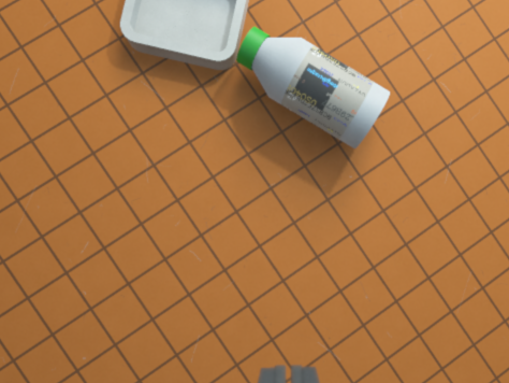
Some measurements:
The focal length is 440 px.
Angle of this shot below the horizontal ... 84 degrees
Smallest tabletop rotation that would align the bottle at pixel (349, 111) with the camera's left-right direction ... 31 degrees
